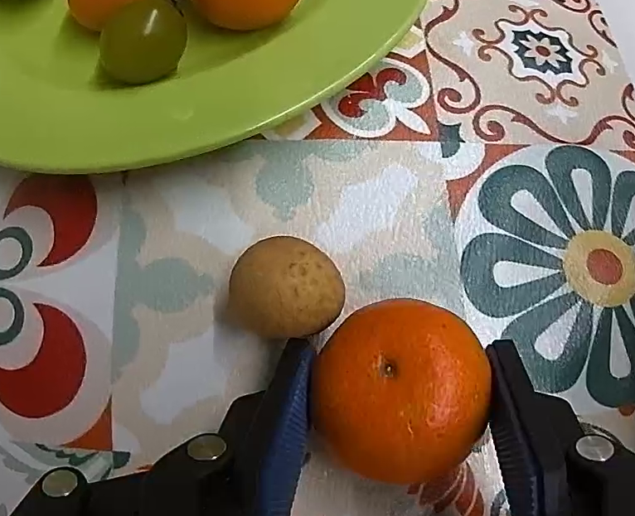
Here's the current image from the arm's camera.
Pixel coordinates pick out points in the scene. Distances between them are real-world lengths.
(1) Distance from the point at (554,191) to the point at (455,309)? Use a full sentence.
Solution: The point at (455,309) and the point at (554,191) are 5.4 cm apart.
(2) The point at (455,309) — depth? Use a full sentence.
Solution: In this image, the depth of the point at (455,309) is roughly 13.9 cm.
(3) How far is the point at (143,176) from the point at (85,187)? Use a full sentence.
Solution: Between the point at (143,176) and the point at (85,187), the distance is 2.0 cm.
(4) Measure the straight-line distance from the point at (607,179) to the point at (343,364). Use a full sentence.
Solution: Going straight from the point at (607,179) to the point at (343,364) covers 12.1 cm.
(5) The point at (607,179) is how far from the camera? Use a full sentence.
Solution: The point at (607,179) is at a depth of 15.7 cm.
